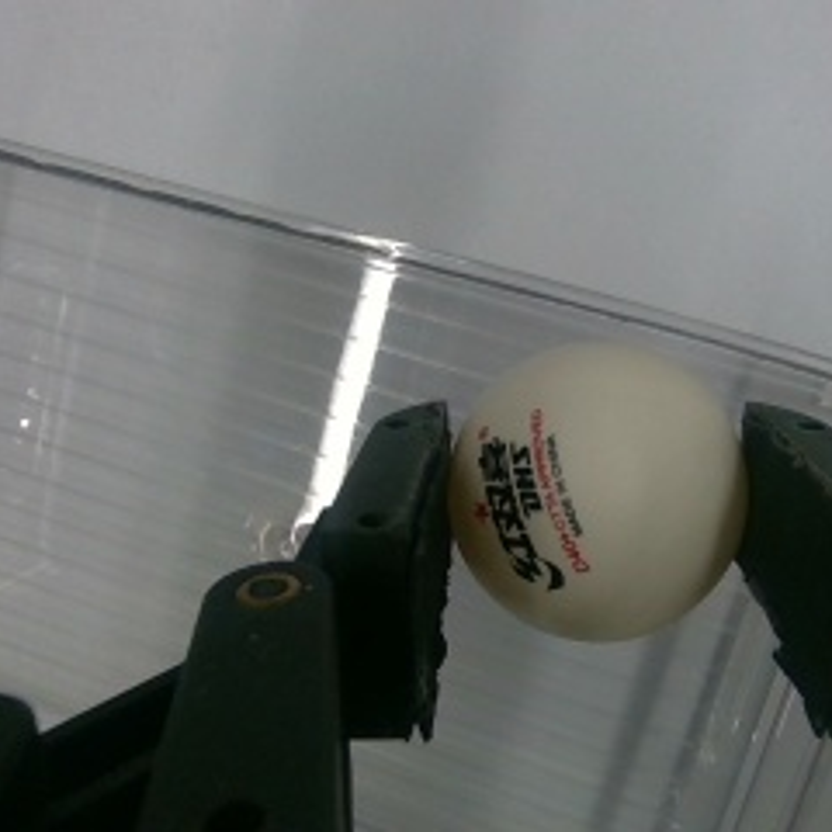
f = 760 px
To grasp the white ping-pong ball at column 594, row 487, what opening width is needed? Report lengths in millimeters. ~34 millimeters
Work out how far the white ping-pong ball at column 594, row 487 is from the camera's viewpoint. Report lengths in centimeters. ~7.8 centimeters
